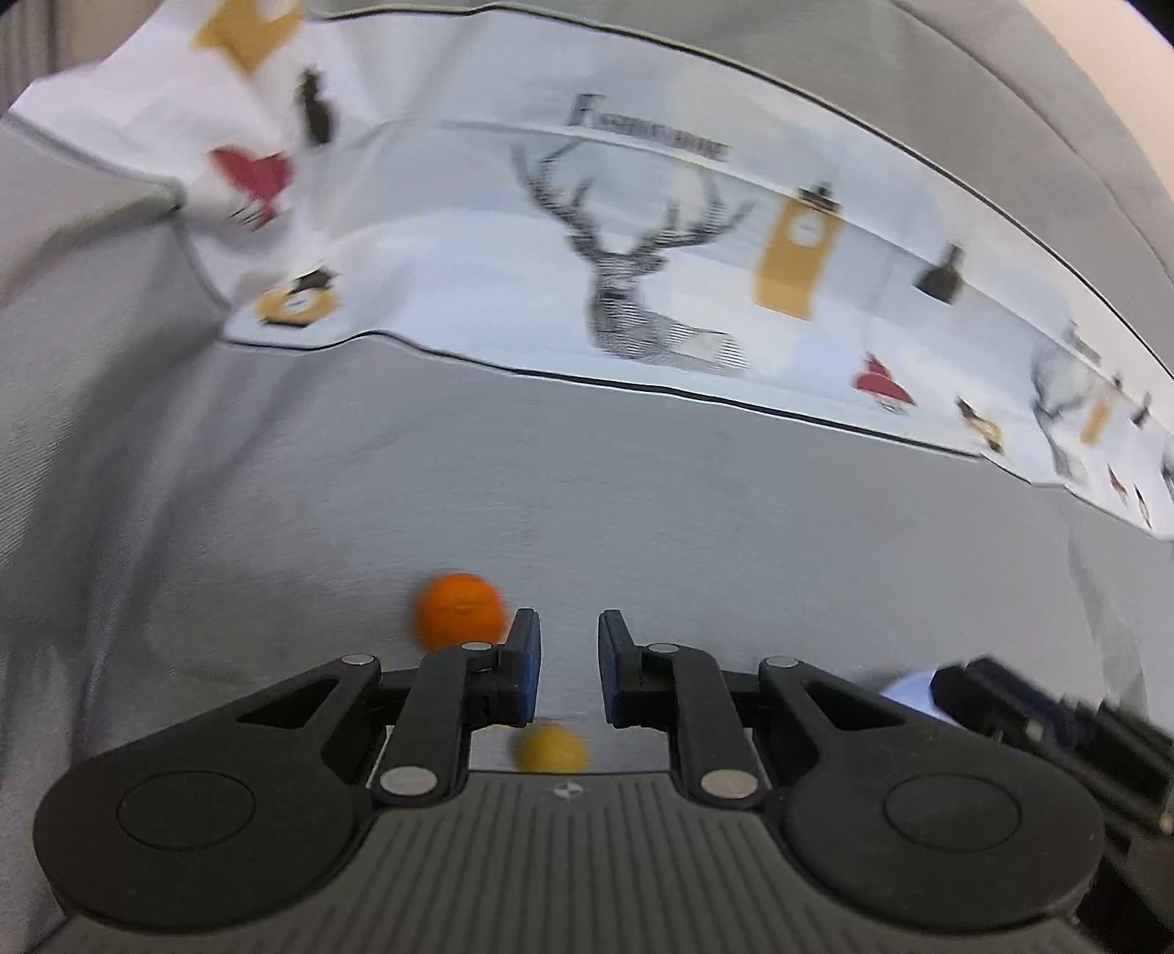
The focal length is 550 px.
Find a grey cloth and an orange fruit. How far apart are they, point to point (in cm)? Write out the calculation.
Grey cloth: at (218, 518), depth ≈ 23.0 cm
Orange fruit: at (462, 607), depth ≈ 21.8 cm
Gap across the image ≈ 13.5 cm
Depth gap = 23.0 − 21.8 = 1.2 cm
Total distance = √(gap across the image² + depth gap²) = √(13.5² + 1.2²) = 13.6 cm
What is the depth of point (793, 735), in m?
0.08
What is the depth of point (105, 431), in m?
0.17
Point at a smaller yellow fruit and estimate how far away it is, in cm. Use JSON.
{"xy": [548, 746], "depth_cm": 20.4}
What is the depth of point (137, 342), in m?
0.18
